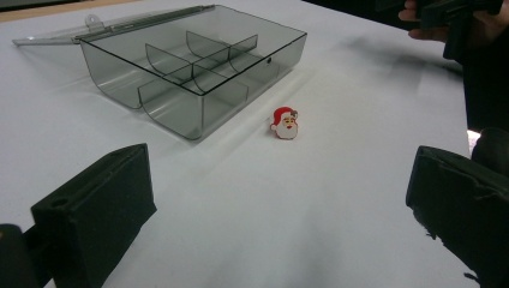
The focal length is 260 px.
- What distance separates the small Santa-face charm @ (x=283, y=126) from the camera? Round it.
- 21 cm
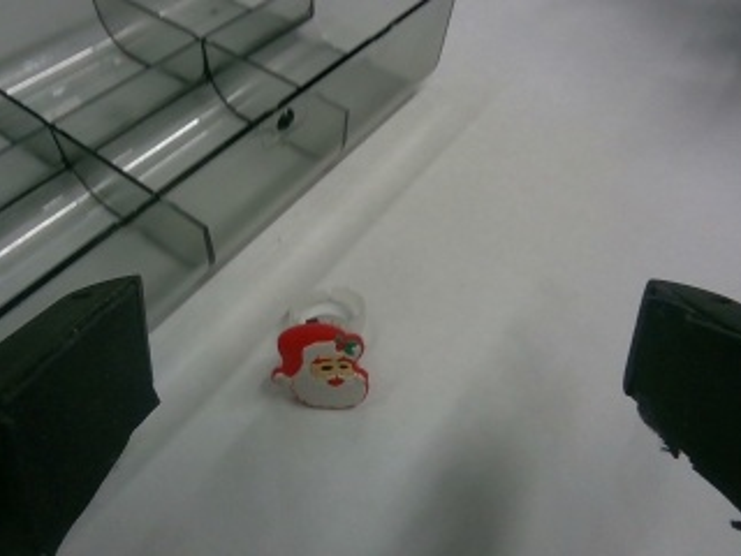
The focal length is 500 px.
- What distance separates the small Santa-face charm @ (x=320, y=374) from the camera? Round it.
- 12 cm
